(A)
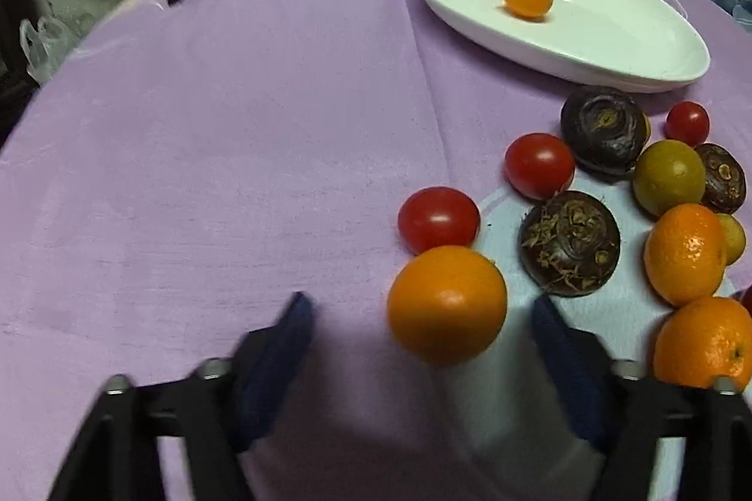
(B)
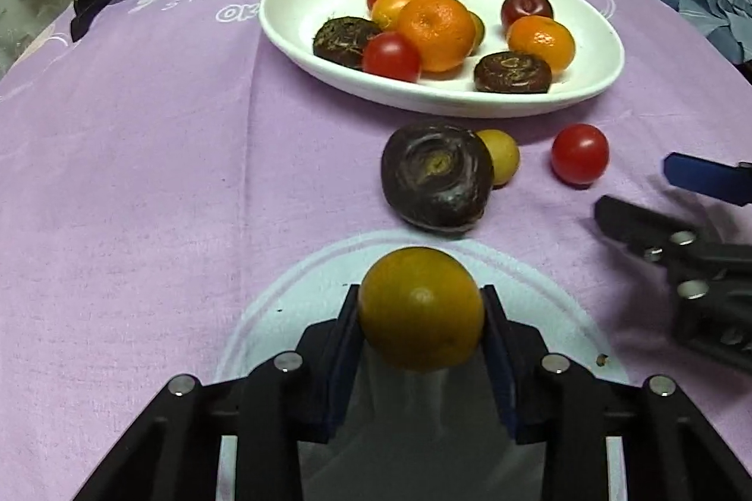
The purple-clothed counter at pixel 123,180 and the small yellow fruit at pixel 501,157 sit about 19.0 cm from each other.
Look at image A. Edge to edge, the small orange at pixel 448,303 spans 3.5 cm.
